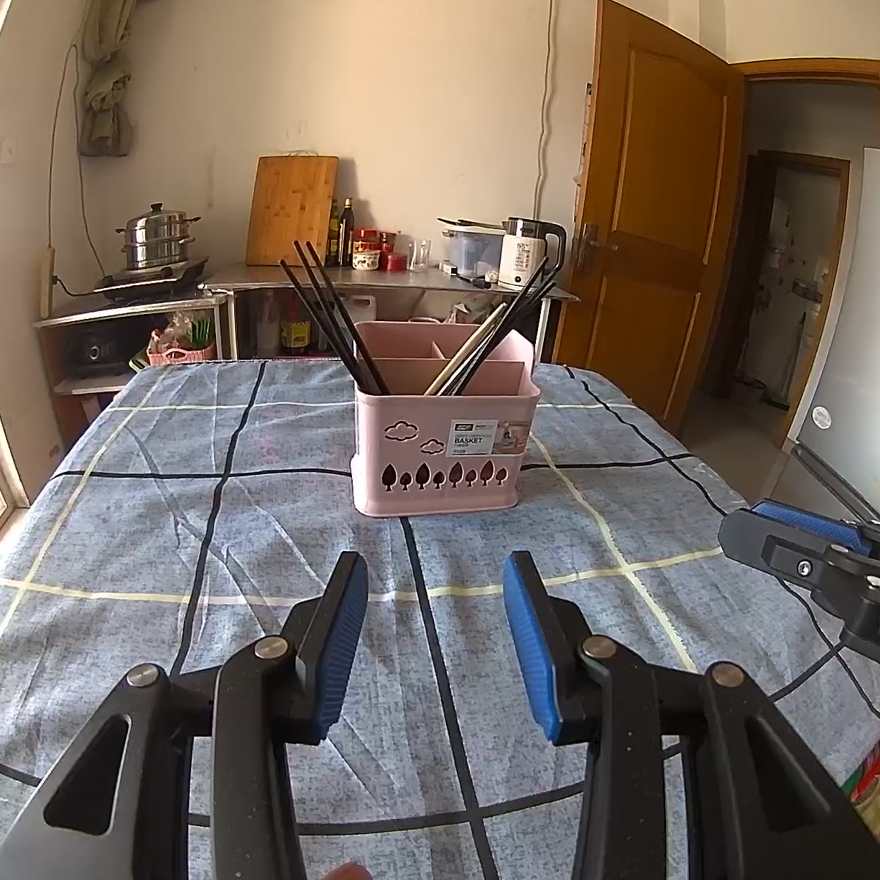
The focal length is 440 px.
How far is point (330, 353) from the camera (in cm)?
165.3
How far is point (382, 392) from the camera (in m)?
0.357
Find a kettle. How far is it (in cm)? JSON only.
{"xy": [525, 243], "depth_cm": 127.2}
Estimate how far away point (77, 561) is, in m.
0.261
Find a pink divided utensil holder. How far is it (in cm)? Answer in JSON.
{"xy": [426, 453], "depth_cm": 35.6}
